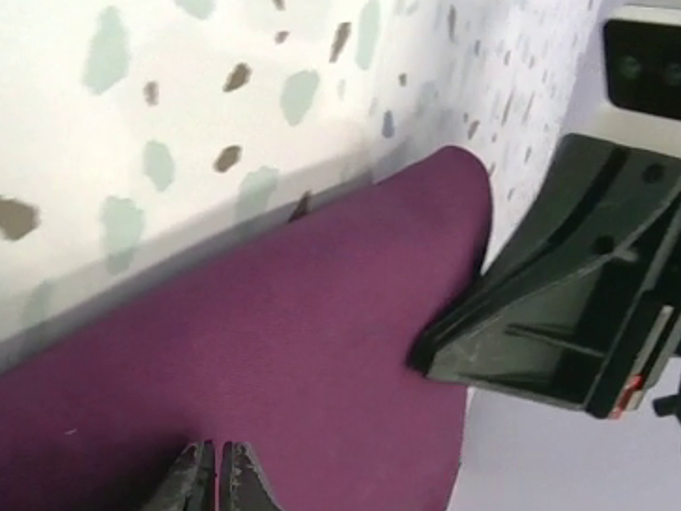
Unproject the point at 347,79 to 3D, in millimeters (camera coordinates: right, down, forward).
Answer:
(1, -56, 244)

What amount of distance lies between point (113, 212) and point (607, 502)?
0.83 meters

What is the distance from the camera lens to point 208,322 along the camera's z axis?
0.16 meters

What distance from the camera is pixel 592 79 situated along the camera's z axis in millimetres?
755

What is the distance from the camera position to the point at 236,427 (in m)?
0.17

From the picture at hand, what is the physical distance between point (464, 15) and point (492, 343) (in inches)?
6.18

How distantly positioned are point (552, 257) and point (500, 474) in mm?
674

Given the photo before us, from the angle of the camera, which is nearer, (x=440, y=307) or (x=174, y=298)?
(x=174, y=298)

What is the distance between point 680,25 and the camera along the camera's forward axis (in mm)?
279

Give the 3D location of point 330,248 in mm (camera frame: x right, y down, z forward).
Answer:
(-3, -2, 211)

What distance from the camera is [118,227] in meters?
0.15

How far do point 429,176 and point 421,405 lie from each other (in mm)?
86

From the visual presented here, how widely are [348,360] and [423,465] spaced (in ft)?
0.36

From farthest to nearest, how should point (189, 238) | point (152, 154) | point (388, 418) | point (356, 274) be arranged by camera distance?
1. point (388, 418)
2. point (356, 274)
3. point (189, 238)
4. point (152, 154)

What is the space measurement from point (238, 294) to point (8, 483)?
2.88 inches

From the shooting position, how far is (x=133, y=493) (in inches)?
5.46

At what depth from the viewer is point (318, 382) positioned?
20.3 centimetres

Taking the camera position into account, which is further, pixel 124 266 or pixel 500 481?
pixel 500 481

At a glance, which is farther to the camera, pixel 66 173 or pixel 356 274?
pixel 356 274

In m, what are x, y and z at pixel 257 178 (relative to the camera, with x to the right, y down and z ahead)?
(-0.024, -0.021, 0.207)

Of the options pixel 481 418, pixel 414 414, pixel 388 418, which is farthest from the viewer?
pixel 481 418

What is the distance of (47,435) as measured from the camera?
0.401 feet

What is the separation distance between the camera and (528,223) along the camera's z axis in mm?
292
